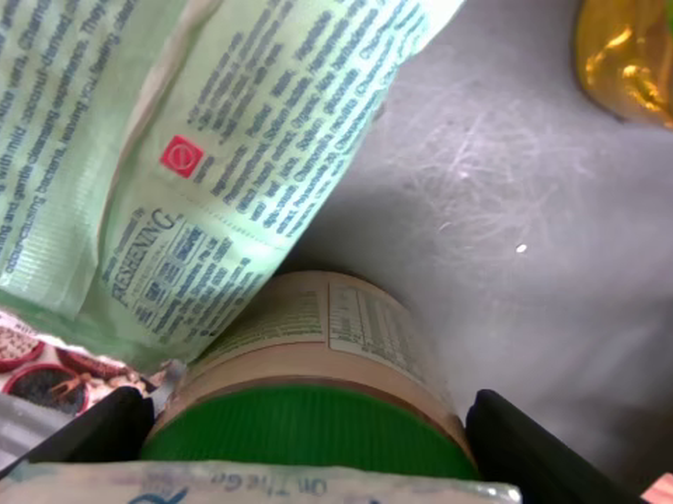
What's the depth to the point at (x=264, y=258)?
3.2 inches

What is the distance between the camera and the point at (x=576, y=200)?
4.9 inches

What distance separates the point at (x=170, y=219) from the camera?
2.9 inches

How far from the camera would you say the point at (x=149, y=112) is?
2.6 inches

In this picture, how far from the camera is the point at (x=212, y=399)?
3.0 inches

